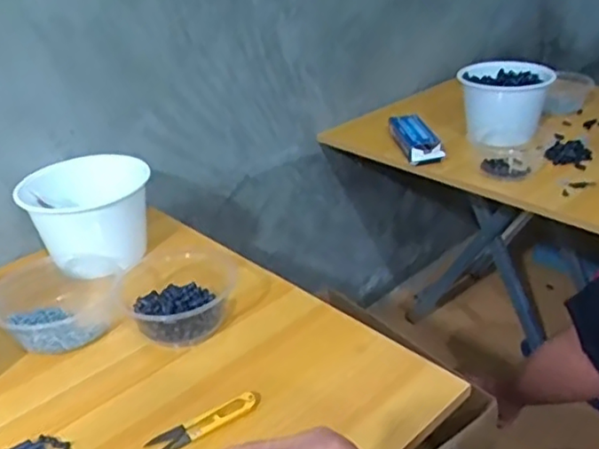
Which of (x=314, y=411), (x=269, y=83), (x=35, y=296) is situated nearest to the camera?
(x=314, y=411)

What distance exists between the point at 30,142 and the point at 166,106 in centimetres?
19.1

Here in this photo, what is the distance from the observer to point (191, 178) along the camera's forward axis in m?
0.955

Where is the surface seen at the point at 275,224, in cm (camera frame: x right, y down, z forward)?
(-4.3, -0.1, 110.4)

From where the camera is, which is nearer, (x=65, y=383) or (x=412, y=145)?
(x=65, y=383)

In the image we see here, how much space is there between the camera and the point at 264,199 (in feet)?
3.503

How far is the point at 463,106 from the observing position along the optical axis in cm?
94.4

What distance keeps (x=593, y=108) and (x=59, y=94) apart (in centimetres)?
77.4

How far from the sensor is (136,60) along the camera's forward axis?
0.834 metres

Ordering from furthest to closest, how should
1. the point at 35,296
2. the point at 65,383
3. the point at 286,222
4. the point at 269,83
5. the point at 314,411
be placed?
the point at 286,222 > the point at 269,83 > the point at 35,296 > the point at 65,383 > the point at 314,411

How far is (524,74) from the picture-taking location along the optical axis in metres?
0.907

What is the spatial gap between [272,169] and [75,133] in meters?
0.344

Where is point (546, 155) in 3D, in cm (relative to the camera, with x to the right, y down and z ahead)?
(35.1, -9.8, 86.7)

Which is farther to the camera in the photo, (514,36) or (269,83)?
(514,36)

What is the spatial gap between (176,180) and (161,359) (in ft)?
1.184

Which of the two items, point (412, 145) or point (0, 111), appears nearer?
point (0, 111)

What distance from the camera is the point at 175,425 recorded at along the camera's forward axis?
56.0 cm

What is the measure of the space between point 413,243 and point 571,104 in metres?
0.481

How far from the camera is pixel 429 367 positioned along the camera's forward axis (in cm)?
59.5

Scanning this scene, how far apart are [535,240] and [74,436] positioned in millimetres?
962

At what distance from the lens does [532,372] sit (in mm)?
865

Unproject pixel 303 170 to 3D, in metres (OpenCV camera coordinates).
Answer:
(0.008, -0.095, 1.085)

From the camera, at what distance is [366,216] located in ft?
4.055
